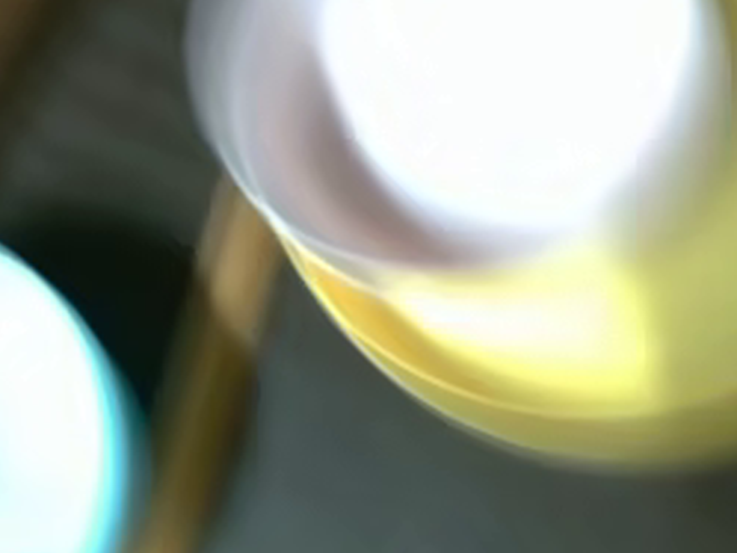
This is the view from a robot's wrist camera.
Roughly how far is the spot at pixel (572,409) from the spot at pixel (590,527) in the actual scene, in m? 0.032 m
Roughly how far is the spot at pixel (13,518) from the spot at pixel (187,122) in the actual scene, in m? 0.124 m
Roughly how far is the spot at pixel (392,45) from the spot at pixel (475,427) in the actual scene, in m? 0.106 m
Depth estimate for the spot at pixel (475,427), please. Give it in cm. 25.9 cm
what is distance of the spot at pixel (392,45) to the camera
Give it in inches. 10.3 in
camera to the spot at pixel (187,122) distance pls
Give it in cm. 29.2 cm
